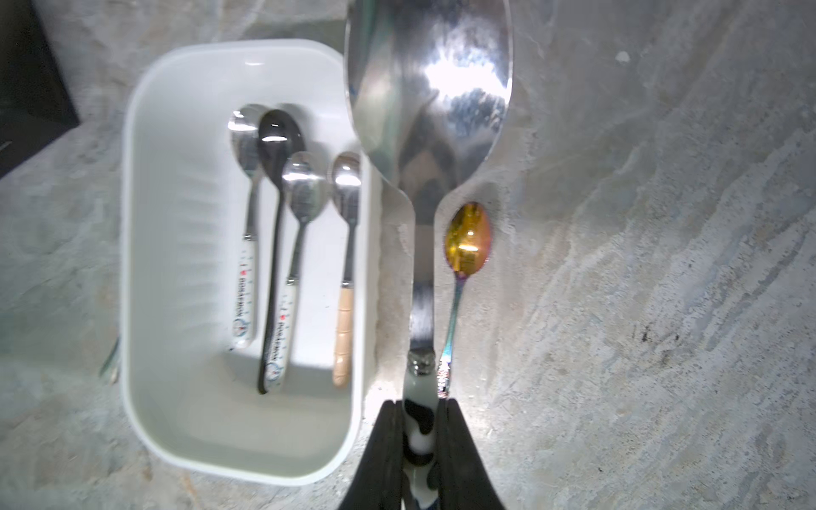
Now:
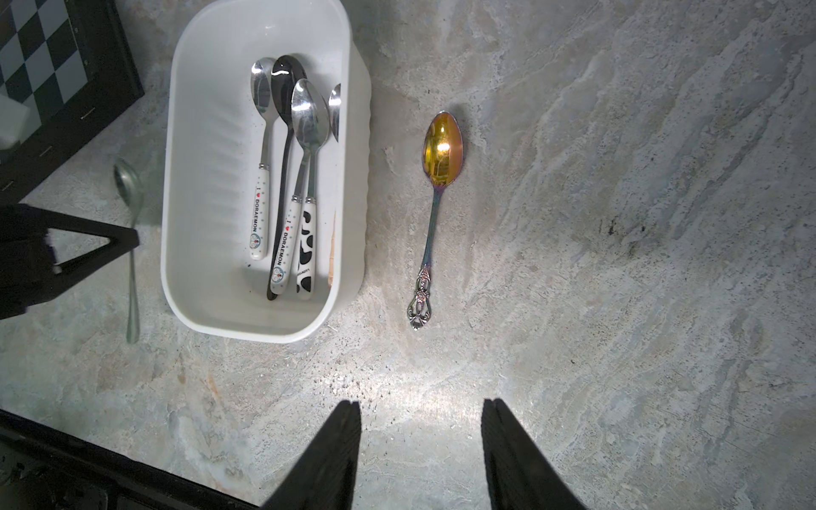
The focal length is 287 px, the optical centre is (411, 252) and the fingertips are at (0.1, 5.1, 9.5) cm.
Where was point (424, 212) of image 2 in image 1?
[443, 302]
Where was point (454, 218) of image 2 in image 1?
[477, 311]
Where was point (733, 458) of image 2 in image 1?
out of view
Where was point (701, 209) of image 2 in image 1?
[735, 322]
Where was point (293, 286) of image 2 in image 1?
[293, 383]
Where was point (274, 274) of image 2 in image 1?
[269, 371]
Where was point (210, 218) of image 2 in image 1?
[182, 303]
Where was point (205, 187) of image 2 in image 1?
[176, 265]
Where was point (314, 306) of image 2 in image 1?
[315, 405]
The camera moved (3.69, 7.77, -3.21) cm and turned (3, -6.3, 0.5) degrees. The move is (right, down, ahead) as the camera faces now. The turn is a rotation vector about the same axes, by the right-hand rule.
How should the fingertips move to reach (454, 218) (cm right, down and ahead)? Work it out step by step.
Match in image 1: (477, 311)
Lens distortion: small
Without the rotation = (477, 311) rotated by (-3, 6.3, -0.5) degrees = (513, 328)
Disparity in y = 328 - 218 = 110 px
Pixels from centre = 328 - 252 = 76 px
Depth = (focal length × move down - pixels from centre × move ahead) / disparity = (287 × 7.77 - 76 × (-3.21)) / 110 = (2229.99 - (-243.96)) / 110 = 2473.95 / 110 = 22.5 cm
Right of the camera ≈ 3.4 cm
Down from the camera ≈ -2.5 cm
Offset = (right, down, depth) - fingertips = (3.4, -2.5, 22.5) - (0.1, 5.1, 9.5) = (3.3, -7.6, 13.0) cm
Would closing now pinch that exact spot? no
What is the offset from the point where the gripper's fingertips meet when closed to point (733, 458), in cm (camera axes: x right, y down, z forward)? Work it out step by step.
Match in image 1: out of view, so can't triangulate
Depth ≈ 18.7 cm
Right of the camera ≈ 21.1 cm
Down from the camera ≈ 12.6 cm
Offset = (right, down, depth) - fingertips = (21.1, 12.6, 18.7) - (0.1, 5.1, 9.5) = (21.0, 7.5, 9.2) cm
Would closing now pinch that exact spot? no
